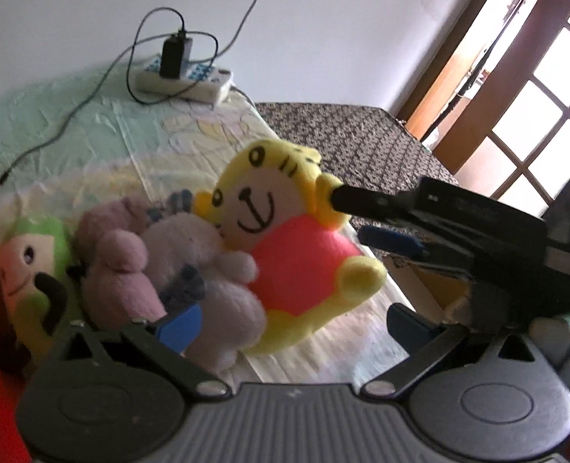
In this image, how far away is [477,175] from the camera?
1.083 m

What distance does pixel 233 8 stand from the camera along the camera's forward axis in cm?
46.5

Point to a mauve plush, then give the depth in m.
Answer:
(130,279), 0.153 m

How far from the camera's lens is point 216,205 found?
0.241 meters

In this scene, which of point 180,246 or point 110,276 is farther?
point 180,246

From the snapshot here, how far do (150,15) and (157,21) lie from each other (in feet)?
0.070

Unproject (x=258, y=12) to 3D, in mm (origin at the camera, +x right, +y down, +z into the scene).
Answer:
(-65, -487, 501)

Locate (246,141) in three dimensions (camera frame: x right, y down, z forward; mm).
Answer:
(-56, -129, 399)

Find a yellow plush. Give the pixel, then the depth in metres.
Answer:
(284, 244), 0.208 metres

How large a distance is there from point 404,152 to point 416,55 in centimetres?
43.7

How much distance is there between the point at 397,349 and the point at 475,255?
0.563 ft

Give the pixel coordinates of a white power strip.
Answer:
[184, 78]

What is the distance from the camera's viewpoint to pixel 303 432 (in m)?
0.046

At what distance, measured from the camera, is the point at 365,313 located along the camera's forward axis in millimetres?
285

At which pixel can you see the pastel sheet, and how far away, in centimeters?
(76, 133), 30.4 centimeters

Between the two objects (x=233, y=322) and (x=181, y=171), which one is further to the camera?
(x=181, y=171)

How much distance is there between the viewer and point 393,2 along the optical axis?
61.9 centimetres

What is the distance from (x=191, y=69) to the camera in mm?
424

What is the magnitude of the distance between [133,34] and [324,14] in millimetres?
470

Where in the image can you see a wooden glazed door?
(539,82)

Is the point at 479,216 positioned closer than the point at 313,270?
Yes

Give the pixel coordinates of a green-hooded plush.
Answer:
(29, 263)

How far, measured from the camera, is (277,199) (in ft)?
0.715
